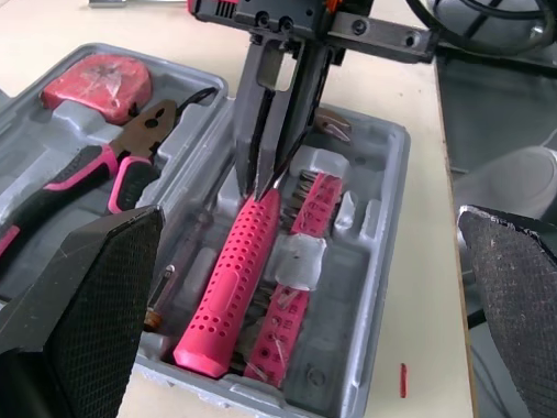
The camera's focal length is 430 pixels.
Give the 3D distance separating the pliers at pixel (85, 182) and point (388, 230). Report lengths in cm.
15.8 centimeters

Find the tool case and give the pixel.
(375, 241)

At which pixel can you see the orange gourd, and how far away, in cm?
I don't see any orange gourd in this image.

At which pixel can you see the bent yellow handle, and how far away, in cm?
I don't see any bent yellow handle in this image.

